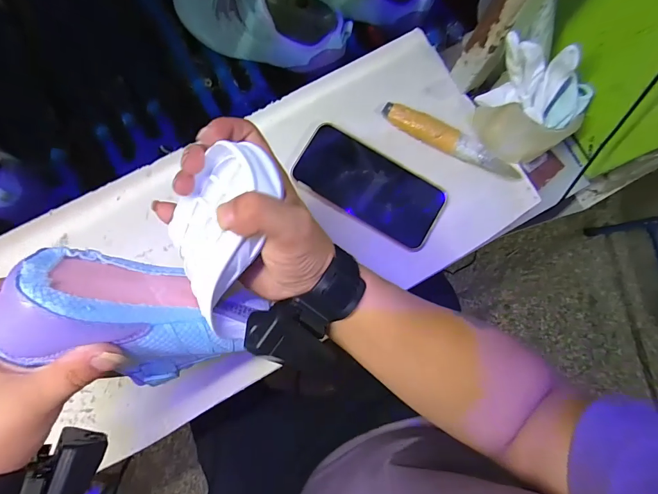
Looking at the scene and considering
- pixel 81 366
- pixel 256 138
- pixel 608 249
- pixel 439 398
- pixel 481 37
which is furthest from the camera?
pixel 608 249

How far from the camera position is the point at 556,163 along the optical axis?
17.59 inches

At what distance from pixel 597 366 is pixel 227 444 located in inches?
54.18

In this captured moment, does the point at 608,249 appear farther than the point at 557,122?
Yes

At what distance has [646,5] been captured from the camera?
30.5 centimetres

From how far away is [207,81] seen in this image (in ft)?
1.68

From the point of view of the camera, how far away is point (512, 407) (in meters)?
0.28

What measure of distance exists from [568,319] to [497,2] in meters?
1.33

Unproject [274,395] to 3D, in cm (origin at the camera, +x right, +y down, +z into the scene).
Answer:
(-8.9, 24.1, 59.6)

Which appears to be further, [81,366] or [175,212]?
[175,212]

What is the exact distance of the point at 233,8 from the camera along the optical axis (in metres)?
0.45

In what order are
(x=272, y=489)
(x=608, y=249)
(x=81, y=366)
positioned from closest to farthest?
(x=81, y=366), (x=272, y=489), (x=608, y=249)

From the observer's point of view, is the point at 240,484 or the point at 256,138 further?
the point at 240,484

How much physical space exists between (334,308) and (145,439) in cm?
27.0

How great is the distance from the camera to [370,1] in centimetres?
47.5

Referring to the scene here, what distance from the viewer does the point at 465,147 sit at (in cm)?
40.5

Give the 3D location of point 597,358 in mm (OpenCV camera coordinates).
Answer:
(980, 408, 1338)

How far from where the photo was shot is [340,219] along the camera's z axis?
16.11 inches

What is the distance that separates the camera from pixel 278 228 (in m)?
0.22

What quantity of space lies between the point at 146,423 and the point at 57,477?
136 millimetres

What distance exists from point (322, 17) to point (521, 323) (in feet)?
3.79

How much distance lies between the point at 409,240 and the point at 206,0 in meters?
0.40

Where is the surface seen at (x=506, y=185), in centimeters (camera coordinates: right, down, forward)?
(20.7, -7.2, 42.6)
